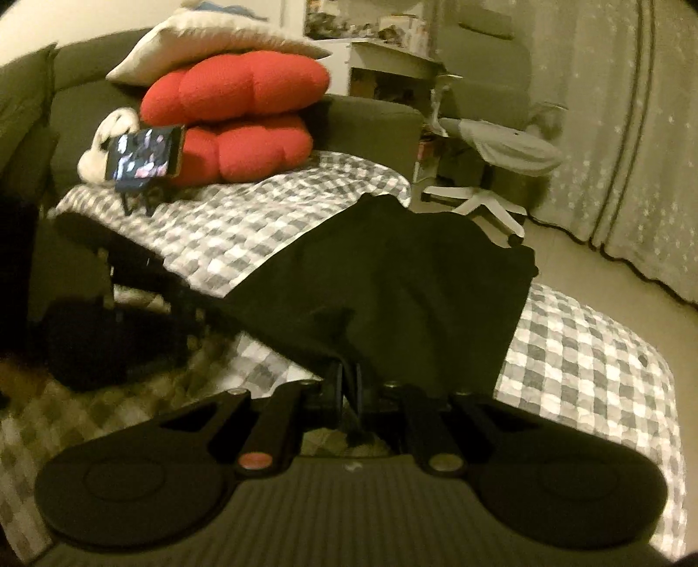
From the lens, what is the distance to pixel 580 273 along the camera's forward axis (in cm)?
118.2

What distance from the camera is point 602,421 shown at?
0.17m

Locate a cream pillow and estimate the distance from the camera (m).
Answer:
(210, 44), 0.397 m

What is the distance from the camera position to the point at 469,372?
0.20m

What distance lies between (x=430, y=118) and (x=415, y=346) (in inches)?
57.89

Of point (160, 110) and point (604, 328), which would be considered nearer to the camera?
point (604, 328)

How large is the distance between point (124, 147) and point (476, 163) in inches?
58.72

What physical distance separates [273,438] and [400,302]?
194 millimetres

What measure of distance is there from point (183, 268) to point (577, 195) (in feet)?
5.84

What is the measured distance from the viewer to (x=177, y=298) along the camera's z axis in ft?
0.57

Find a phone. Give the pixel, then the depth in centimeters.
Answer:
(144, 153), 37.8 centimeters

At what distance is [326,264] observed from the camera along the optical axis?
0.28 meters

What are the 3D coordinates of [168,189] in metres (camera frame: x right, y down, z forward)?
(-0.293, -0.163, 0.445)

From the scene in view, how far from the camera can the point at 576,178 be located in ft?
4.27

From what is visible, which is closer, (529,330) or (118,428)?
(118,428)

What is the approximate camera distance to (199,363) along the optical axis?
204mm

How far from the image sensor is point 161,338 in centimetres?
14.1

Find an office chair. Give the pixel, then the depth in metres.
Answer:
[502,144], 1.022 metres

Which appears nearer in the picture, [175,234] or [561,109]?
[175,234]

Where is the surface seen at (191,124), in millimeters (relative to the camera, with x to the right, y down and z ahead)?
(-274, -285, 458)
